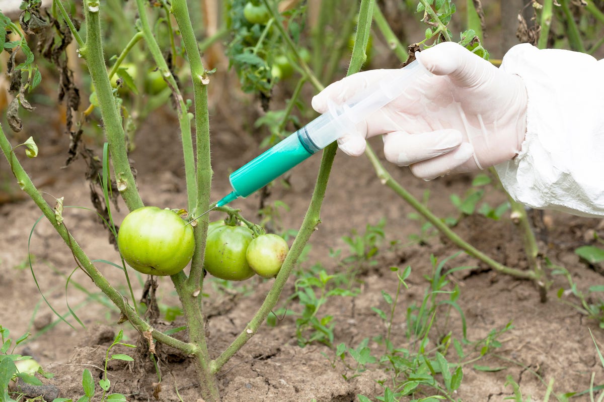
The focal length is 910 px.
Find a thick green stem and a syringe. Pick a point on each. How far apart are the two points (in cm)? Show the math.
Thick green stem: pixel (288, 263), depth ≈ 65.3 cm
Syringe: pixel (320, 132), depth ≈ 61.6 cm
Difference across the image ≈ 9.4 cm
Depth difference = 65.3 − 61.6 = 3.7 cm
Total distance = √(difference across the image² + depth difference²) = √(9.4² + 3.7²) = 10.1 cm
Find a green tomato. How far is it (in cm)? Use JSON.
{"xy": [156, 241], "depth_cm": 60.6}
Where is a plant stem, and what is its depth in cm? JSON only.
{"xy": [440, 223], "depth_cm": 89.1}
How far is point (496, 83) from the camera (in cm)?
66.6
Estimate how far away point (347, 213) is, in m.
1.21
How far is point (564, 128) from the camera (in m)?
0.67
